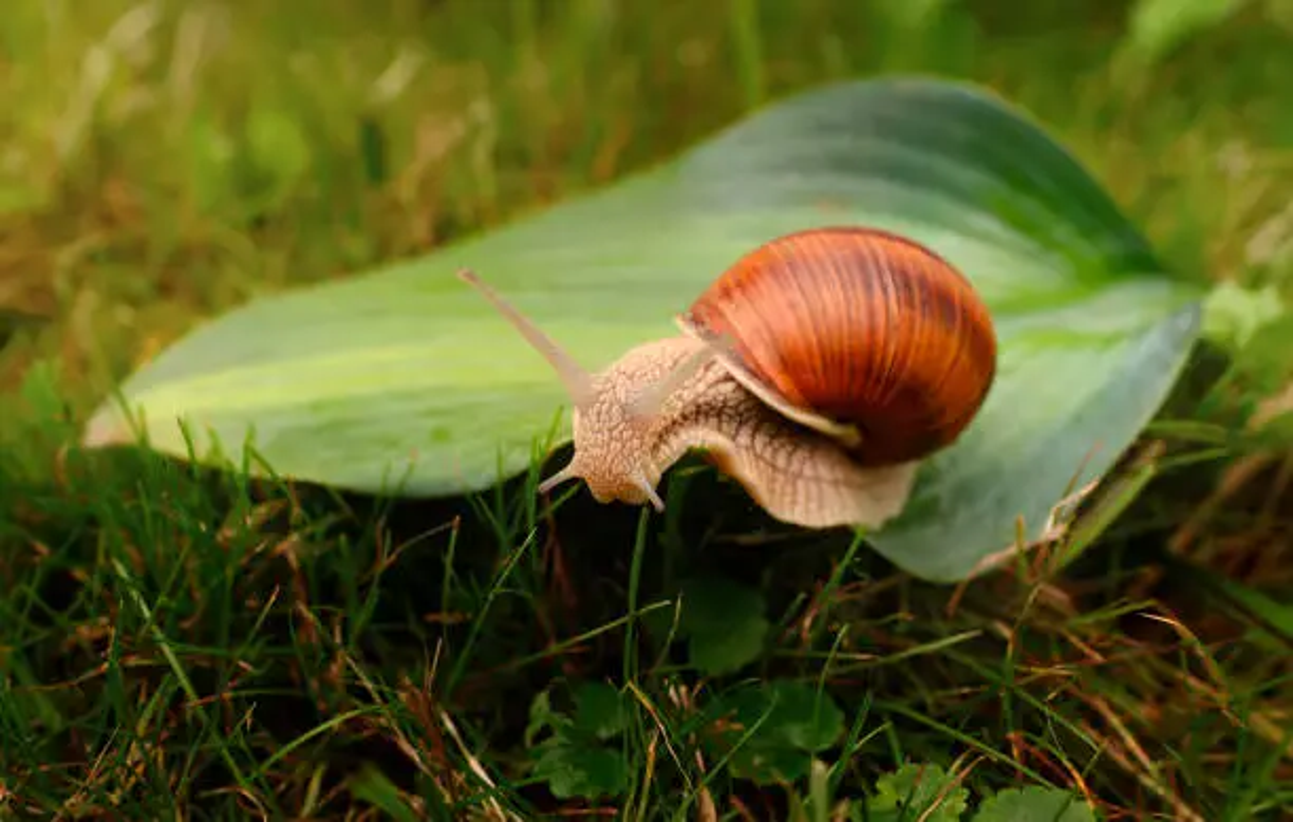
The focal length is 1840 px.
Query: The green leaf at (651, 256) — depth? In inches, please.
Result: Somewhere near 10.1 in.
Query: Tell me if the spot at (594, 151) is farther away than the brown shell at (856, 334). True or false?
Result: True
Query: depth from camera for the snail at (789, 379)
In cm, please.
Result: I'd estimate 22.0 cm.
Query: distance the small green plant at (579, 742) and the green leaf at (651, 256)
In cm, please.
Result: ~8.0 cm
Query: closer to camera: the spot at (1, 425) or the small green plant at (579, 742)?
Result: The small green plant at (579, 742) is closer to the camera.
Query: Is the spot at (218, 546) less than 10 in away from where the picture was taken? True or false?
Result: True
